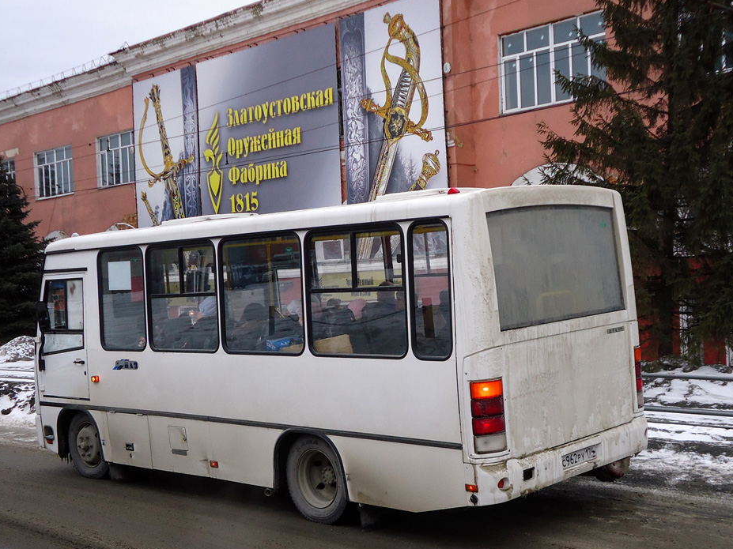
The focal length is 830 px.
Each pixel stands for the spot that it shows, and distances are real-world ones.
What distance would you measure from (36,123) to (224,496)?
30979 millimetres

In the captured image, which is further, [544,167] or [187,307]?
[544,167]

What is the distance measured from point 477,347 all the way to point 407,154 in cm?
1605

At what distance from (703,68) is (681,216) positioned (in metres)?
2.25

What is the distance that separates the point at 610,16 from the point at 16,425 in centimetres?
1180

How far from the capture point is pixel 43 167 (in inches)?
1369

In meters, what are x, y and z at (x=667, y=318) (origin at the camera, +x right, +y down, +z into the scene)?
(4.80, 0.71, 13.22)

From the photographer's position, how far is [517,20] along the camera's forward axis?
64.5 feet

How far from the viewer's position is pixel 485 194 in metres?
5.57

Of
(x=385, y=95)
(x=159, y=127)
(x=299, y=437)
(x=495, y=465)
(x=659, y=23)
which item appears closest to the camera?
(x=495, y=465)

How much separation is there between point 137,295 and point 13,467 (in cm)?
339

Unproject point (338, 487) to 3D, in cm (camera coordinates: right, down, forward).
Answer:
(-21, 163, 626)

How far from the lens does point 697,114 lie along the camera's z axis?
1249 cm

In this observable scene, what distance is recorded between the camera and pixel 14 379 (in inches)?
717

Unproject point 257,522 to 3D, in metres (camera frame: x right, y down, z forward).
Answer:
(-0.89, 2.02, 6.67)

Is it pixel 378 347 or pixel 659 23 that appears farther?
pixel 659 23

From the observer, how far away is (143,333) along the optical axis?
308 inches

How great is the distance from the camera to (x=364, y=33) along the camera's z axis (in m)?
22.0

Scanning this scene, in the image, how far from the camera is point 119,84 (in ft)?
101

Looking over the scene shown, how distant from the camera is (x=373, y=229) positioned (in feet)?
19.6

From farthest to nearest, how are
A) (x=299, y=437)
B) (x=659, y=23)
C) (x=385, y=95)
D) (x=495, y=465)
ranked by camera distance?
1. (x=385, y=95)
2. (x=659, y=23)
3. (x=299, y=437)
4. (x=495, y=465)

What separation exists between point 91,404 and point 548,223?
16.6 ft

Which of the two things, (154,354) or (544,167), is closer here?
(154,354)
